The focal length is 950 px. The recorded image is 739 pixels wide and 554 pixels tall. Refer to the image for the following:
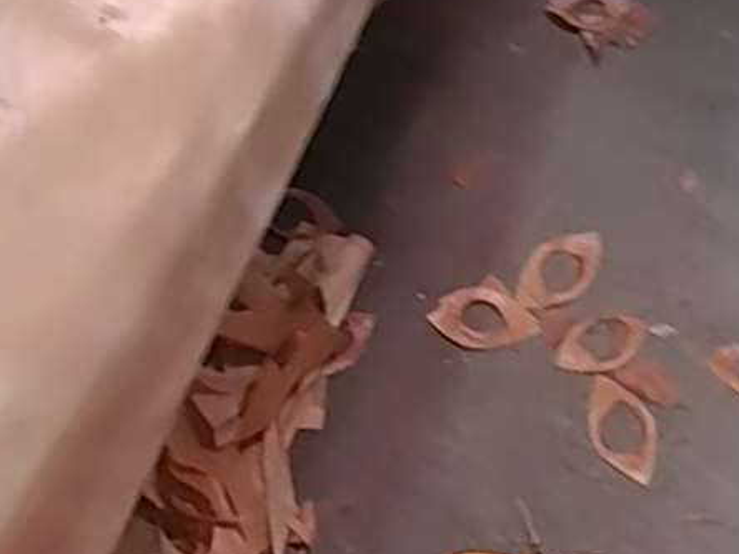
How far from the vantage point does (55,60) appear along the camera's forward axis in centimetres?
85.9

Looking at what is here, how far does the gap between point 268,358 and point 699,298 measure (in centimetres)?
70.2

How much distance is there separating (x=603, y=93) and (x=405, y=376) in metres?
0.656

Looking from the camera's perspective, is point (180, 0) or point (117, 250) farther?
point (180, 0)

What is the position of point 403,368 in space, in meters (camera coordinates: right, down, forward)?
(0.056, 0.145, 1.514)

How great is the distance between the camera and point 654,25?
5.806ft

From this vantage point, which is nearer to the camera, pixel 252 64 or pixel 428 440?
pixel 252 64

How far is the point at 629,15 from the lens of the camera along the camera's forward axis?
178.3 cm

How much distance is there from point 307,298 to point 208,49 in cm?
66.4

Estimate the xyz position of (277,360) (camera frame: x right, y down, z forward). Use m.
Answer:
(-0.138, 0.126, 1.471)

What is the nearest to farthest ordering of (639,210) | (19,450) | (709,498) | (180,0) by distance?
(19,450) → (180,0) → (709,498) → (639,210)

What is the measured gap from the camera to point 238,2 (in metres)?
0.893

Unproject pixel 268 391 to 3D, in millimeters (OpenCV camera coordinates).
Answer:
(-149, 172, 1464)

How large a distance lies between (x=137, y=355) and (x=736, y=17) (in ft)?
4.632

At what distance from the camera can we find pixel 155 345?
83.4 cm

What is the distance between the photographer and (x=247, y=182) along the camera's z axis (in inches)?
36.85

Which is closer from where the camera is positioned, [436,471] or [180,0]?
[180,0]

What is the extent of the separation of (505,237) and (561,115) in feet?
0.919

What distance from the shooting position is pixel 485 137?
5.484 feet

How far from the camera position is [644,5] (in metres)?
1.791

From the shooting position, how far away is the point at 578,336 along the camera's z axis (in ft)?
4.927

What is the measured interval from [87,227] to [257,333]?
26.29 inches

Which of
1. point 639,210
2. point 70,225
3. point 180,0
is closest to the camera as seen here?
point 70,225
